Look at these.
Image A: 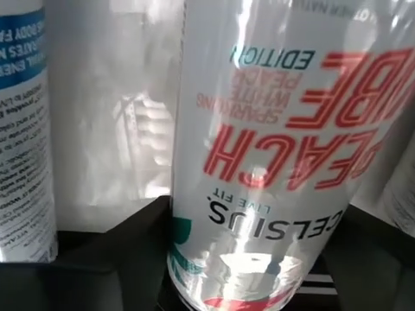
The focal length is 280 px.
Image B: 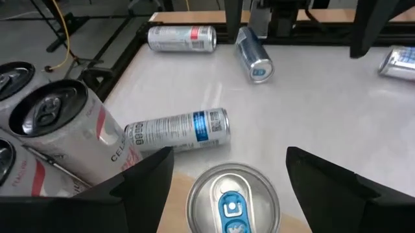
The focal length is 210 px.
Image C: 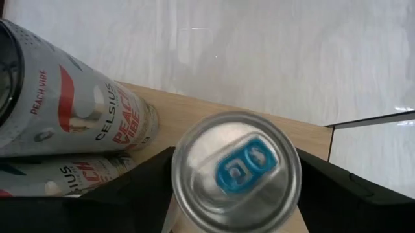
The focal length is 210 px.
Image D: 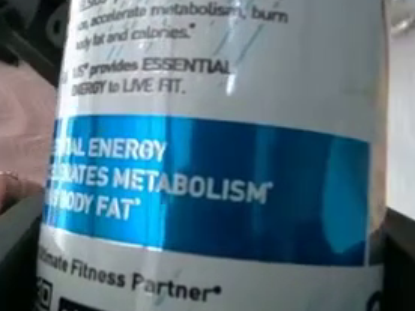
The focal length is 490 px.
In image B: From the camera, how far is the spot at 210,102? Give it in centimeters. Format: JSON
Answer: {"value_cm": 39.9}
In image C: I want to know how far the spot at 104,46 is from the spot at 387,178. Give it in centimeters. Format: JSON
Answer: {"value_cm": 39.8}
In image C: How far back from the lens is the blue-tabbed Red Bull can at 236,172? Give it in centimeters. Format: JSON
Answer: {"value_cm": 7.8}
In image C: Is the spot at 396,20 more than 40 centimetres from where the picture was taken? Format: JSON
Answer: {"value": false}
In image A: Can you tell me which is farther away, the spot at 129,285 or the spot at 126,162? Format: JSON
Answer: {"value": "spot at 126,162"}
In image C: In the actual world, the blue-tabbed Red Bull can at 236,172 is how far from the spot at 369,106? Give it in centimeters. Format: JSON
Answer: {"value_cm": 26.2}
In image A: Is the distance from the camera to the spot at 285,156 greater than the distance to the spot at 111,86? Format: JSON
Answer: {"value": false}
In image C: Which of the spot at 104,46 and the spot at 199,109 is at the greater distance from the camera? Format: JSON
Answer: {"value": "spot at 104,46"}
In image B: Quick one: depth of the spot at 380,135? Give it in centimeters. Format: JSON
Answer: {"value_cm": 31.6}
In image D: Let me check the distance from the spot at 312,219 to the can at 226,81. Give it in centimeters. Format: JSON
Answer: {"value_cm": 2.1}
